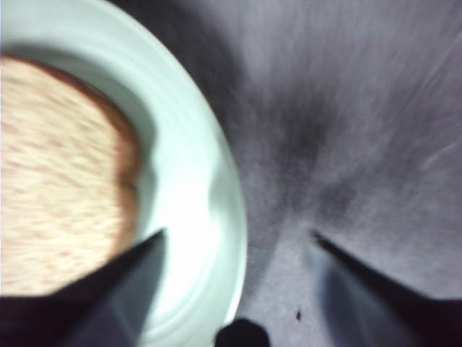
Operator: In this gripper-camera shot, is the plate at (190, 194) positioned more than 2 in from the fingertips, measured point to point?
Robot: No
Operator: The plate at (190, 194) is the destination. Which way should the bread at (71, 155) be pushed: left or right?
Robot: Right
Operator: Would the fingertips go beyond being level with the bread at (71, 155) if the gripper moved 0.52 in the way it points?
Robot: No
